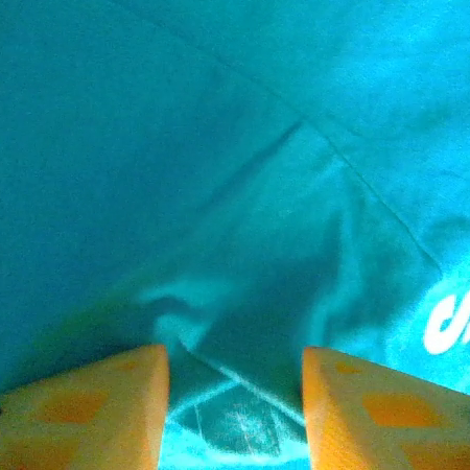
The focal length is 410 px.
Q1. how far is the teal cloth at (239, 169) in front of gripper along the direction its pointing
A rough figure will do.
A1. Looks like 0.02 m.

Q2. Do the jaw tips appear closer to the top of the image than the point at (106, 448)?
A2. Yes.

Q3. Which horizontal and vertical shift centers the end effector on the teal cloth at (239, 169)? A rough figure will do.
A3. Move the gripper 0.00 m to the right and 0.04 m up.

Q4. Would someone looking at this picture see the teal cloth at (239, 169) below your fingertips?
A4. No.

